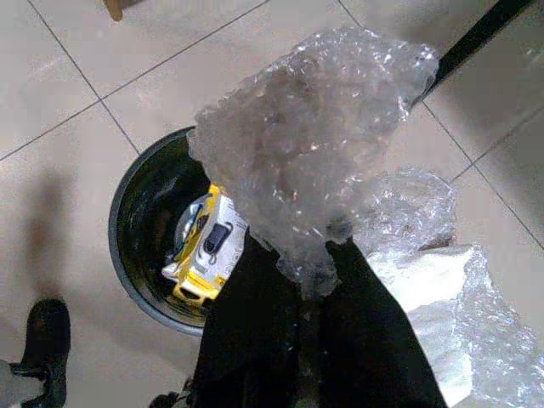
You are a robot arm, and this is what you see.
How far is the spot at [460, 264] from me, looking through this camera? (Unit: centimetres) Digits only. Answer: 12.8
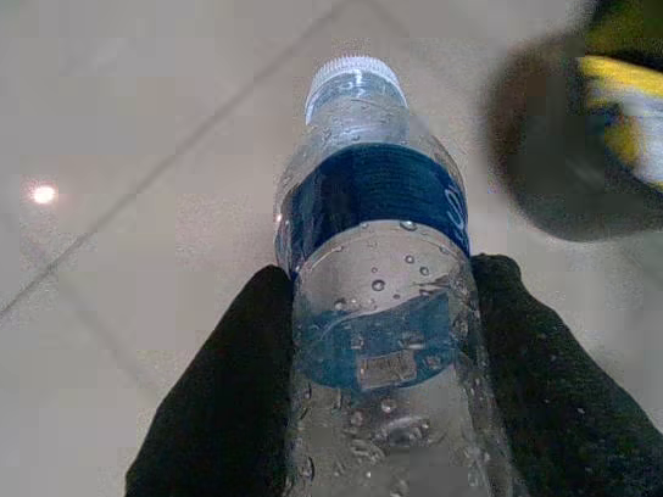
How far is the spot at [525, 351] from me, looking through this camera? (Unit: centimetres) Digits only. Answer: 7.0
